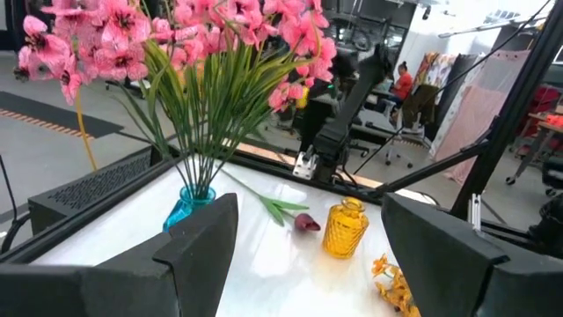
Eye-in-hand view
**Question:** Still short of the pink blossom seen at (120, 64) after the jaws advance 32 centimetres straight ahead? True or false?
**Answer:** false

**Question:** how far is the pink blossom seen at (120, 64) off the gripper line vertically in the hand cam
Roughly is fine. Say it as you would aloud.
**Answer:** five centimetres up

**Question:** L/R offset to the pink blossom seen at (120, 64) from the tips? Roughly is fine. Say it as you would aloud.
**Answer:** fourteen centimetres to the left

